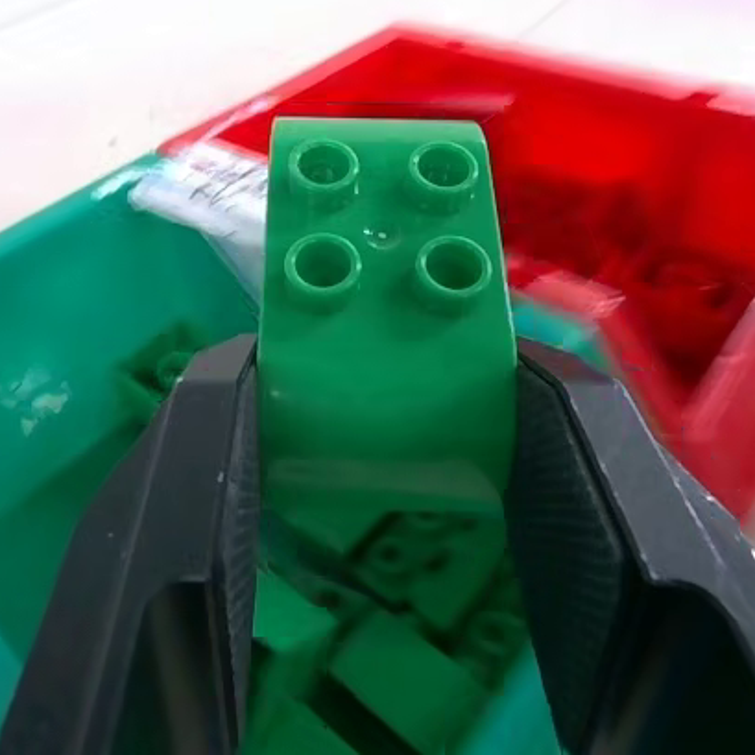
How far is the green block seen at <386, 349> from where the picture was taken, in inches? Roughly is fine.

3 inches

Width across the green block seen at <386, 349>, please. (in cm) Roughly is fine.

3 centimetres

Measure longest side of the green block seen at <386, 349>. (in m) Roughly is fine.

0.05 metres

